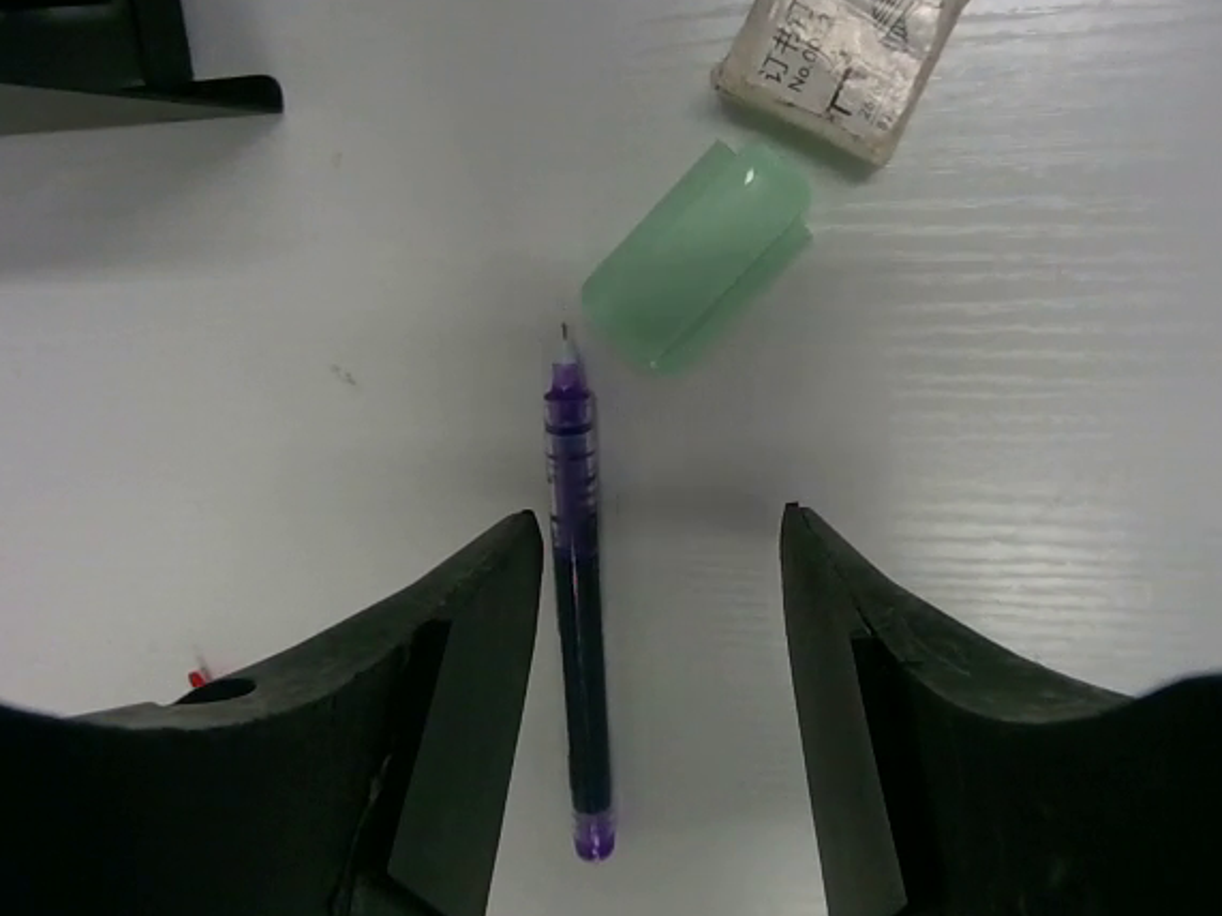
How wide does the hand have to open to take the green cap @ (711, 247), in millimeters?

26 millimeters.

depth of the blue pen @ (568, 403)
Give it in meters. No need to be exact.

0.17 meters.

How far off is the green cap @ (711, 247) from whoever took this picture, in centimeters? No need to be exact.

15 centimeters.

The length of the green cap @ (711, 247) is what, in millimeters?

46 millimeters.

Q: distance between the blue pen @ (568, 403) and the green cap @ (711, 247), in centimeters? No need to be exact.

4 centimeters.

